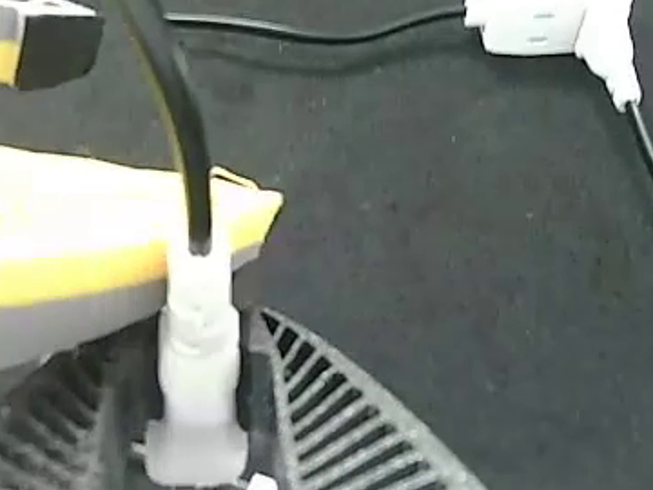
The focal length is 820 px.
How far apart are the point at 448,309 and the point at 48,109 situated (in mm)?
158

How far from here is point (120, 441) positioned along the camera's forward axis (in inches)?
4.09

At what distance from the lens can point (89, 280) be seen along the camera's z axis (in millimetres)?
90

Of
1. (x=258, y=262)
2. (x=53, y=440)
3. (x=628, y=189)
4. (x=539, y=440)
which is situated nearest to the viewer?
(x=53, y=440)

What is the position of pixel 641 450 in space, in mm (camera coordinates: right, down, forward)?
(87, 57, 241)

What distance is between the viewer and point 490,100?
30.7 cm

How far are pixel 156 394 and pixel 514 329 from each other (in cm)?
16.2

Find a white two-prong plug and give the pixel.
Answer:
[196,403]

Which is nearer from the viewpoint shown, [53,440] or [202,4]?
[53,440]

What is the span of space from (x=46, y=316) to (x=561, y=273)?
211 mm

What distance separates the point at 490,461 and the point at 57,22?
16.9cm

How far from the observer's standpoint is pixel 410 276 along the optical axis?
26.5cm

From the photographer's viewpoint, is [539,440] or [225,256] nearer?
[225,256]

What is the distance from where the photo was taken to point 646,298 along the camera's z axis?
0.877ft

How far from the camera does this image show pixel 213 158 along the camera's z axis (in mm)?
292

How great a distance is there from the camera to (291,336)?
125 mm

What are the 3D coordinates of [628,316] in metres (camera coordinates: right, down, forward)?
(0.092, 0.022, 0.264)

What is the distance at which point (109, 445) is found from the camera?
0.099 metres
